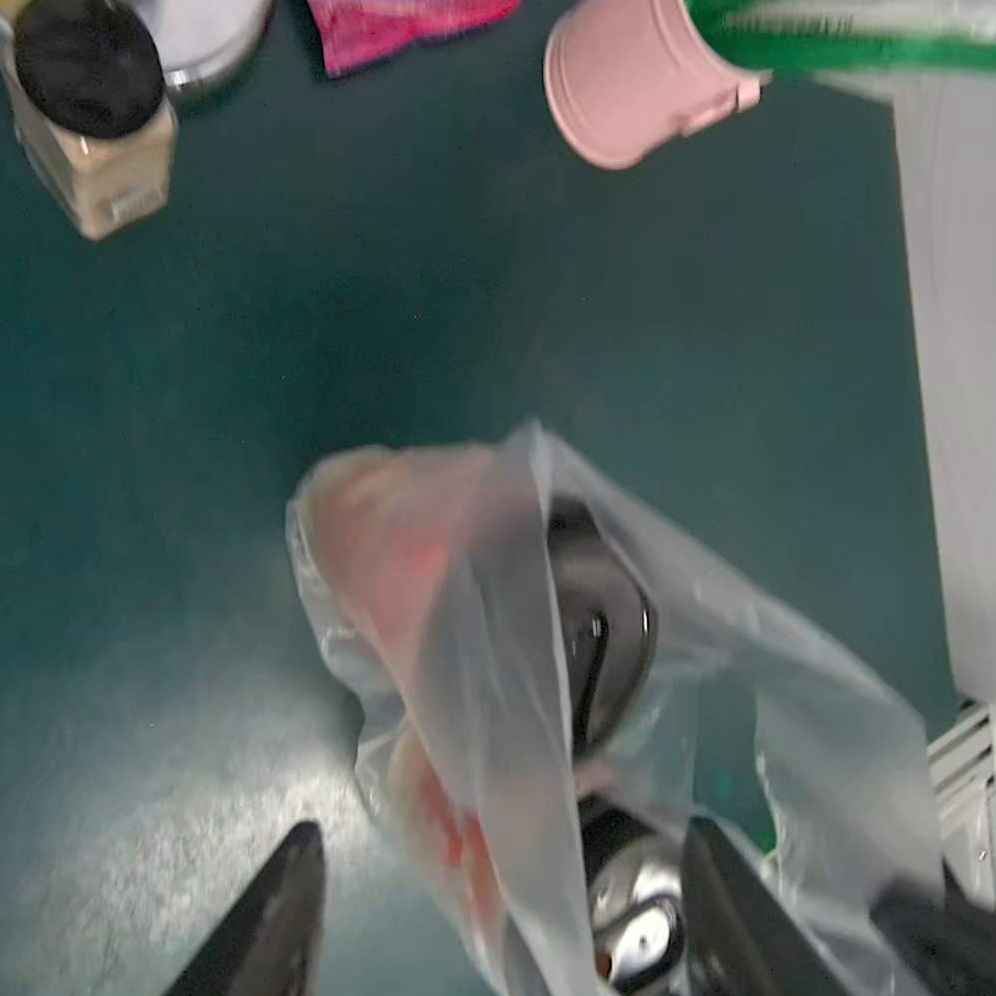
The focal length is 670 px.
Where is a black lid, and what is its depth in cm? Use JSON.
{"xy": [81, 40], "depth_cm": 21.0}
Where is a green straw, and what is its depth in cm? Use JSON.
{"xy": [794, 52], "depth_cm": 30.9}
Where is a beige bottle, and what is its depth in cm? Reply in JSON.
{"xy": [94, 115], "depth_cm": 21.1}
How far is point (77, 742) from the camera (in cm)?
29.9
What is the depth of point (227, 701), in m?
0.33
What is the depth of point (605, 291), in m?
0.44
